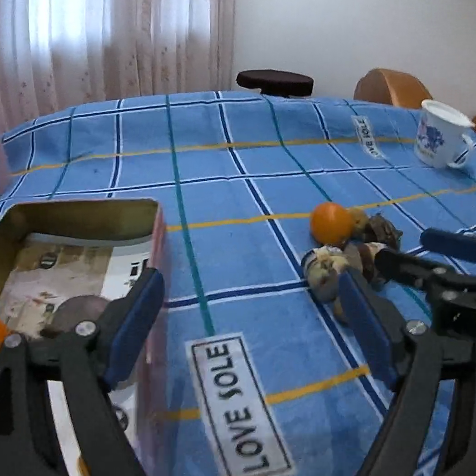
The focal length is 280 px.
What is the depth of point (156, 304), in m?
0.102
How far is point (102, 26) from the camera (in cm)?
97.9
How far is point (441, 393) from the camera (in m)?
0.114
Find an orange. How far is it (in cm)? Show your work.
Pixel: (332, 223)
Opposite edges: (309, 221), (354, 226)
Apparent span = sqrt((354 - 309)**2 + (226 - 221)**2) = 45 px
Physical span ~ 3.9 cm
Distance from the camera = focal length * physical span / apparent span = 280 * 3.9 / 45 = 24.3 cm
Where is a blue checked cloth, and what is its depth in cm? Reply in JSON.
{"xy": [236, 168], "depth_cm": 34.2}
